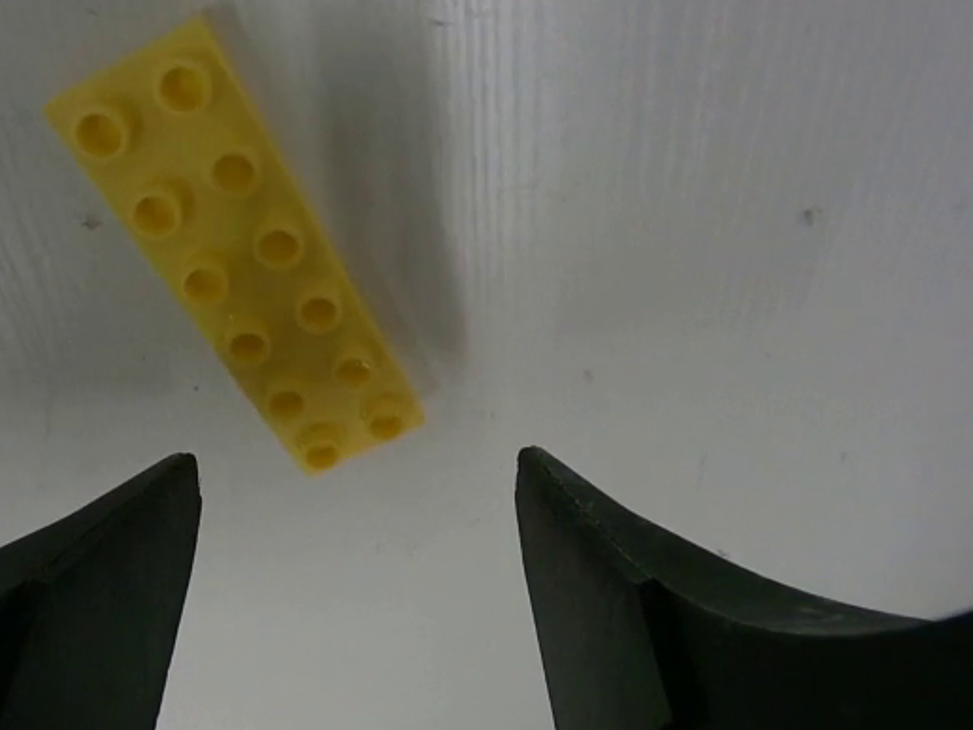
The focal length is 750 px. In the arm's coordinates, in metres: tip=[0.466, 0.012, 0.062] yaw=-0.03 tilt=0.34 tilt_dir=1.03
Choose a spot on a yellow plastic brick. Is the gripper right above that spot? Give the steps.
Yellow plastic brick: at (166, 132)
Spot straight below the gripper: (344, 415)
Offset right in the image: about -0.028 m
Offset up in the image: about 0.062 m
Image right, in the arm's axes = (cos(yaw), sin(yaw)) = (cos(-0.03), sin(-0.03)) = (1.000, -0.030)
Image up, in the arm's axes = (-sin(yaw), cos(yaw)) = (0.030, 1.000)
Move = offset right * image right + offset up * image up = -0.028 * (1.000, -0.030) + 0.062 * (0.030, 1.000) = (-0.026, 0.063) m
Goal = tip + move = (0.466, 0.012) + (-0.026, 0.063) = (0.440, 0.075) m
Distance to move = sqrt((-0.026)^2 + 0.063^2) = 0.068 m
Lined up (within 0.02 m)? 0.068 >= 0.02, so no
